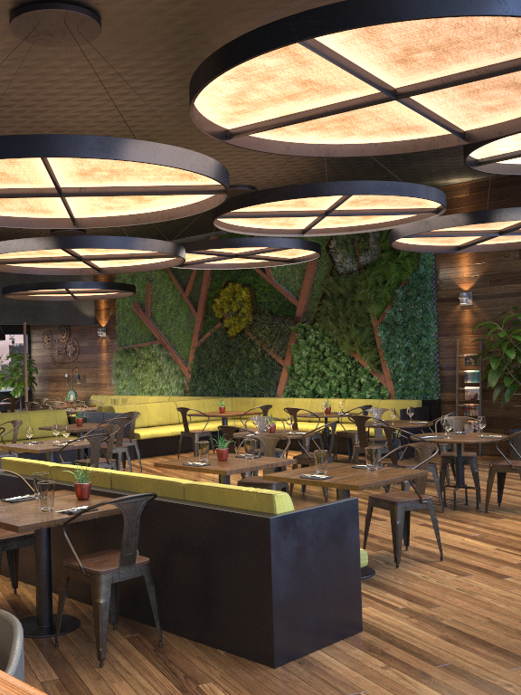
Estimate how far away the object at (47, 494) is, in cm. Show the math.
Opposite edges: (46, 480), (46, 511)
Real size ≈ 19.4 cm
Size in the image = 511 - 480 = 31 px
Focal length ≈ 800 px
Depth = focal length × real size / size in the image = 800 × 19.4 / 31 = 500.6 cm
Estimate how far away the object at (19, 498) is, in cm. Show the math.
Opposite edges: (1, 500), (35, 495)
Real size ≈ 23.1 cm
Size in the image = √((35 - 1)² + (500 - 495)²) = 34 px
Depth = focal length × real size / size in the image = 800 × 23.1 / 34 = 543.5 cm
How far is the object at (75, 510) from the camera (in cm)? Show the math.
Opposite edges: (58, 512), (89, 506)
Real size ≈ 19.4 cm
Size in the image = √((89 - 58)² + (512 - 506)²) = 32 px
Depth = focal length × real size / size in the image = 800 × 19.4 / 32 = 485.0 cm
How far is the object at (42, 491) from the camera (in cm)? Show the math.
Opposite edges: (40, 472), (40, 499)
Real size ≈ 17.8 cm
Size in the image = 499 - 472 = 27 px
Depth = focal length × real size / size in the image = 800 × 17.8 / 27 = 527.4 cm
